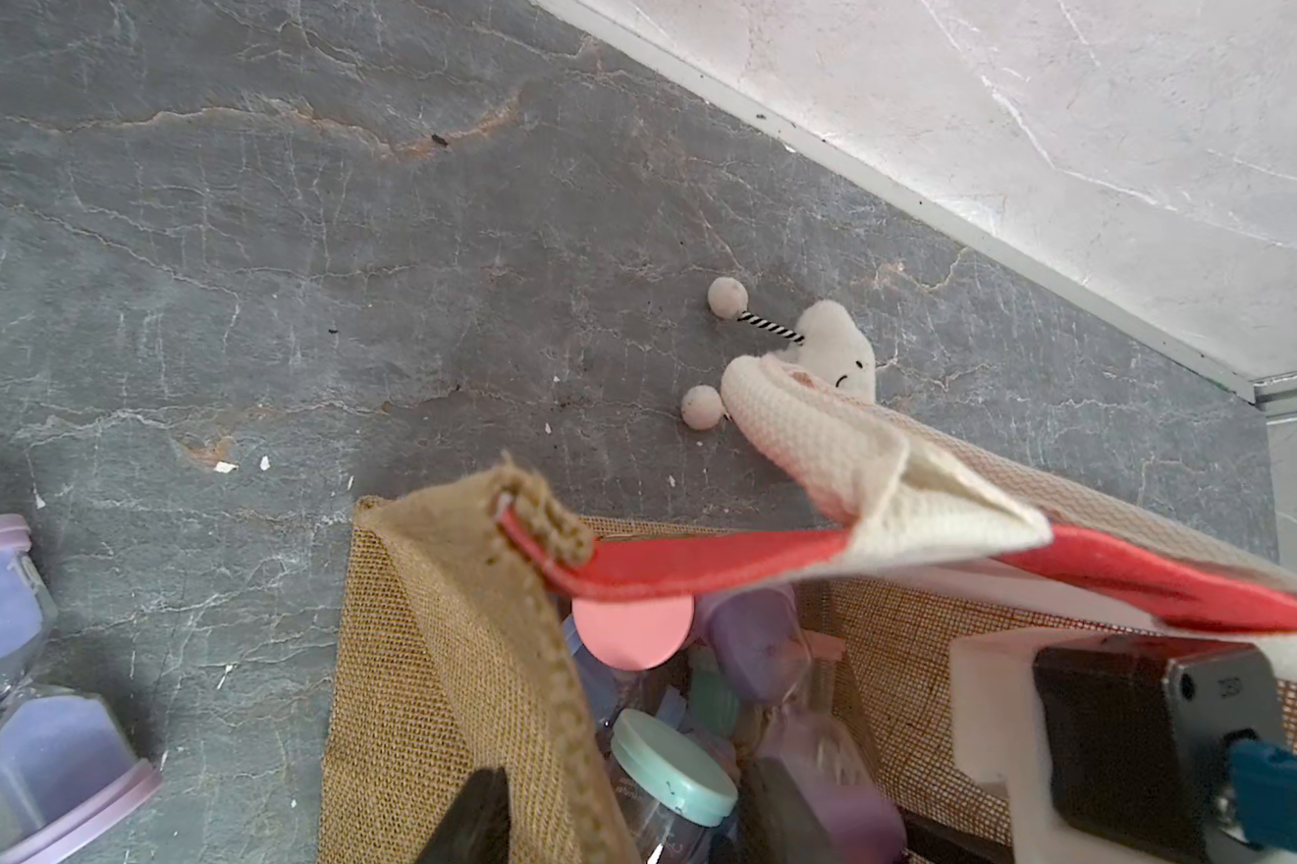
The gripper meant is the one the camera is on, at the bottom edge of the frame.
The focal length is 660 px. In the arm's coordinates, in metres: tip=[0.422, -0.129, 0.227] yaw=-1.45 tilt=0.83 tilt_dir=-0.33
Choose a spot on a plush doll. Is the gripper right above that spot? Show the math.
Plush doll: pixel (832, 350)
Where the gripper would land: (413, 687)
Offset right in the picture ~ 0.200 m
Offset up in the picture ~ 0.158 m
Picture right, in the arm's axes = (cos(yaw), sin(yaw)) = (cos(-1.45), sin(-1.45)) = (0.121, -0.993)
Picture up, in the arm's axes = (-sin(yaw), cos(yaw)) = (0.993, 0.121)
Move = offset right * picture right + offset up * picture up = 0.200 * (0.121, -0.993) + 0.158 * (0.993, 0.121) = (0.181, -0.179) m
New position = tip + move = (0.422, -0.129) + (0.181, -0.179) = (0.603, -0.308) m
Distance to move = sqrt(0.181**2 + (-0.179)**2) = 0.255 m
Lined up (within 0.02 m)? 0.255 >= 0.02, so no
